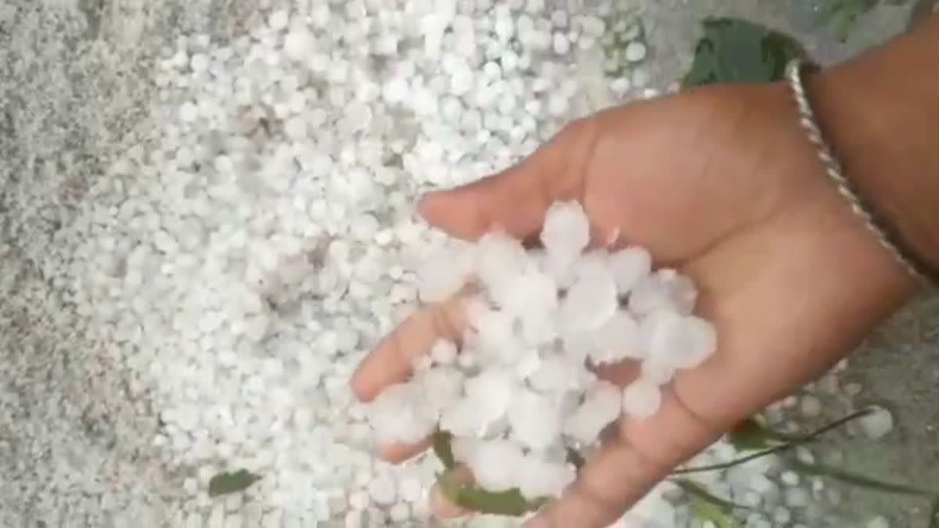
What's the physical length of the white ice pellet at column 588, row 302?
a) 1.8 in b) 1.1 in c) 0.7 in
c) 0.7 in

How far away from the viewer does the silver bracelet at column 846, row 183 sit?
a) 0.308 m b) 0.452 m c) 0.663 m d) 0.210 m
b) 0.452 m

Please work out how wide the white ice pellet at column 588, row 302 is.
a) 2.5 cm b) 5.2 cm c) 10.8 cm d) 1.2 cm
d) 1.2 cm

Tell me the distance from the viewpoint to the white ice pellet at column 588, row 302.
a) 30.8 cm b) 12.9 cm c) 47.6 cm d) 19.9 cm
c) 47.6 cm

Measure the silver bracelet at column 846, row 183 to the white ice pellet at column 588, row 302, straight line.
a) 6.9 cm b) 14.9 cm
a) 6.9 cm

